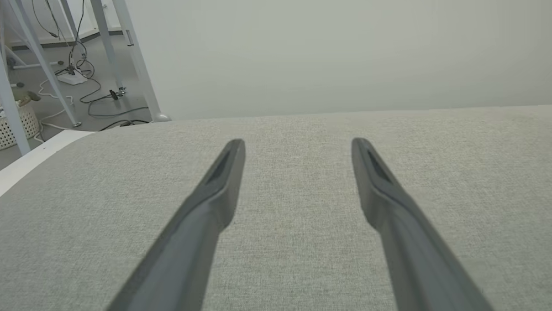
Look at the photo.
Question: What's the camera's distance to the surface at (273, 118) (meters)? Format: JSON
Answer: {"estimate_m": 0.413}

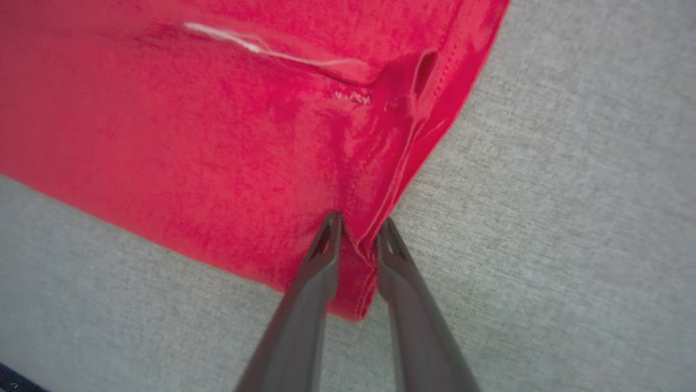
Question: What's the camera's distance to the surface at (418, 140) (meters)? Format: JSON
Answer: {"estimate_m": 0.091}

